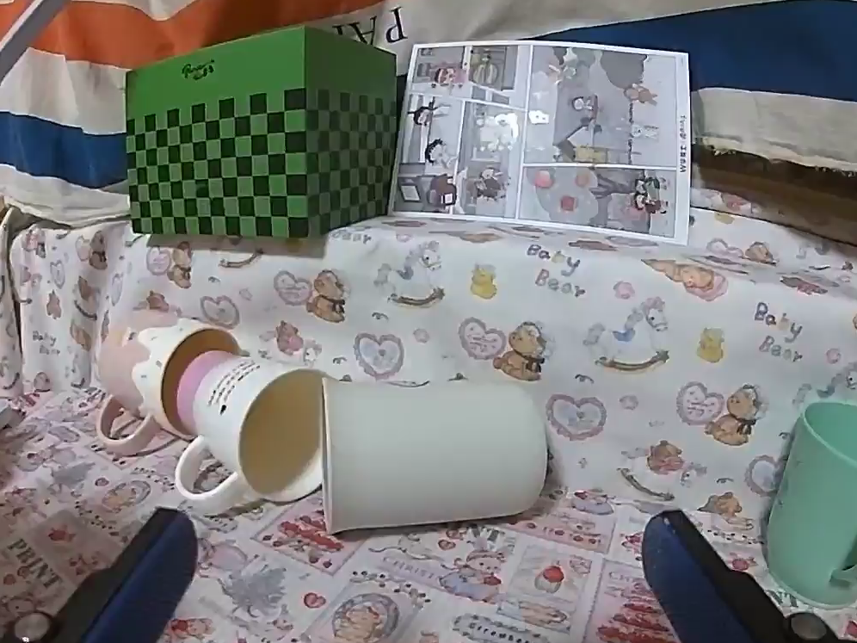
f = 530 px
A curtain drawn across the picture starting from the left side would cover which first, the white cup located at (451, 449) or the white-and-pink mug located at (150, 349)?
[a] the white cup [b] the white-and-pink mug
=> b
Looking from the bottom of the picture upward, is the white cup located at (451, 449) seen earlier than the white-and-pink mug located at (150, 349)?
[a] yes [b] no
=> a
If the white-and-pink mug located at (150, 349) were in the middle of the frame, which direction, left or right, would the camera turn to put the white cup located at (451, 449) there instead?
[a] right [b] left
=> a
